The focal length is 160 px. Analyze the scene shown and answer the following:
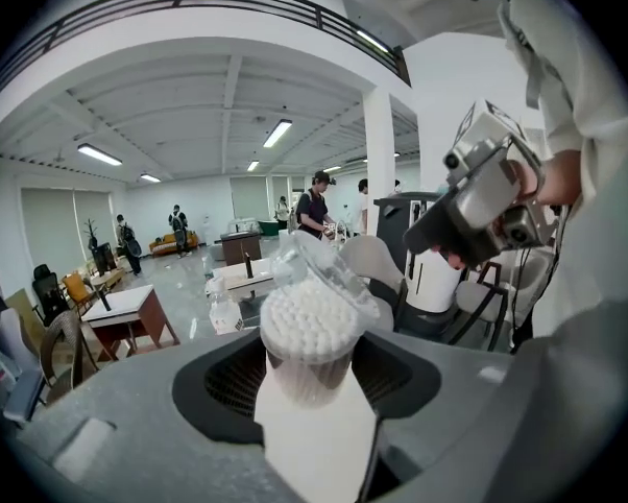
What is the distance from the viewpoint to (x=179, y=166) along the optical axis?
3.608 m

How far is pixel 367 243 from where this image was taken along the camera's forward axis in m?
1.007

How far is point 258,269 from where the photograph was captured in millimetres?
1331

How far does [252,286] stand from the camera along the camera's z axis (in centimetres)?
117.0

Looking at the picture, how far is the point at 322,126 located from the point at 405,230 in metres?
3.115

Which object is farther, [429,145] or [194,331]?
[429,145]

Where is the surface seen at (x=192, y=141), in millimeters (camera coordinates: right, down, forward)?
(-2648, -2421, 2498)

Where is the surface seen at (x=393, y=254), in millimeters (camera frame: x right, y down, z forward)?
(633, 21, 1178)

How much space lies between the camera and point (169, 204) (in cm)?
425.1

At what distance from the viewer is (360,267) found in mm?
1032

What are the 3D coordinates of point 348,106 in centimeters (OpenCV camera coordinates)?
(60.8, -246.8, 210.2)

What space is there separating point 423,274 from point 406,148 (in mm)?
4737

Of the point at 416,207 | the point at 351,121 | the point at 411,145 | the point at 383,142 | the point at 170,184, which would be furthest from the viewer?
the point at 170,184

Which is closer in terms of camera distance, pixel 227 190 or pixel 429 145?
pixel 429 145

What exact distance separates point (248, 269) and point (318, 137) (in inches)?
133.09

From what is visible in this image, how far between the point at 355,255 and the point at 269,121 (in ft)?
10.244

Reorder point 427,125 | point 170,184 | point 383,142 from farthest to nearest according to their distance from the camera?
1. point 170,184
2. point 427,125
3. point 383,142

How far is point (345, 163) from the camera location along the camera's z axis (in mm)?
5040

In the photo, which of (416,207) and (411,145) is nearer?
(416,207)

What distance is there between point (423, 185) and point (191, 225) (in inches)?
265.36

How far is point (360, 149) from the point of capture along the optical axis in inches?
167.27

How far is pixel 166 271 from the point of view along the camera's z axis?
3092 millimetres

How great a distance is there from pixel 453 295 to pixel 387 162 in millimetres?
1477
